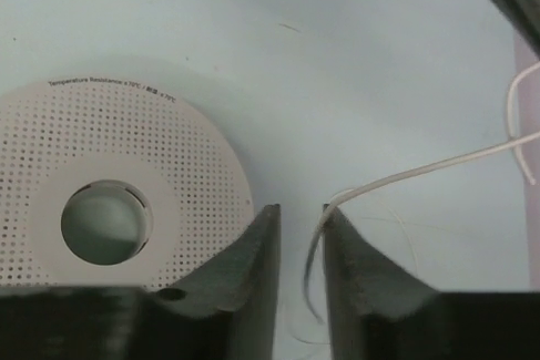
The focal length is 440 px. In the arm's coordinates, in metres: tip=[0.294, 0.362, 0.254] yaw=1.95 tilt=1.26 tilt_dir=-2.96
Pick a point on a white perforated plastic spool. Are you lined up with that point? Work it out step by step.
White perforated plastic spool: at (49, 140)
Where the gripper would land if it went straight down: (171, 259)
Offset right in the image ≈ -0.083 m
Offset up in the image ≈ 0.070 m
Image right, in the arm's axes = (cos(yaw), sin(yaw)) = (cos(1.95), sin(1.95)) = (-0.370, 0.929)
Image up, in the arm's axes = (-sin(yaw), cos(yaw)) = (-0.929, -0.370)
Move = offset right × image right + offset up × image up = -0.083 × (-0.370, 0.929) + 0.070 × (-0.929, -0.370) = (-0.034, -0.103) m
Goal = tip + move = (0.294, 0.362) + (-0.034, -0.103) = (0.260, 0.259) m
Distance to move = √((-0.034)² + (-0.103)²) = 0.108 m
Lined up (within 0.02 m)? 0.108 ≥ 0.02, so no
